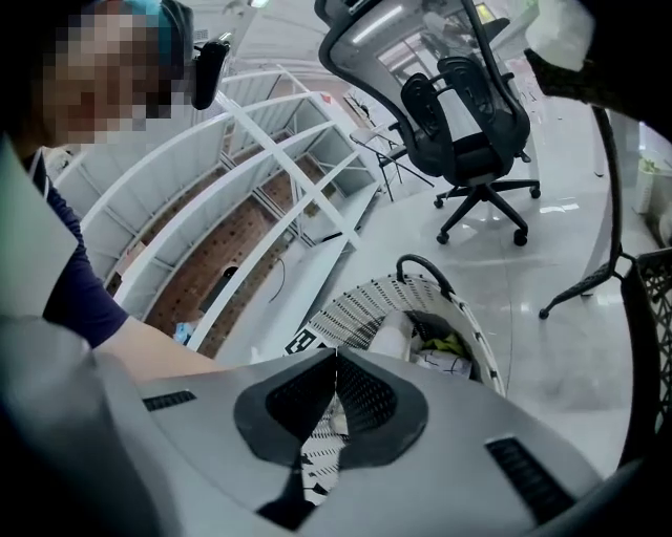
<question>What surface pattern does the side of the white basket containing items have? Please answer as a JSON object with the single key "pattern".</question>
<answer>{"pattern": "perforated with rows of small holes"}</answer>
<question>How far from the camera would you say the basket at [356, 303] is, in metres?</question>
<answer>roughly 0.395 meters</answer>
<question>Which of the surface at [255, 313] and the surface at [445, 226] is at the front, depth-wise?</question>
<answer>the surface at [445, 226]</answer>
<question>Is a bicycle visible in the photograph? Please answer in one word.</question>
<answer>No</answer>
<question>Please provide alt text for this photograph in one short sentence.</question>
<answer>A wide-angle view past a grey gripper shows a white basket, an office chair and white shelving, with a person at the left.</answer>
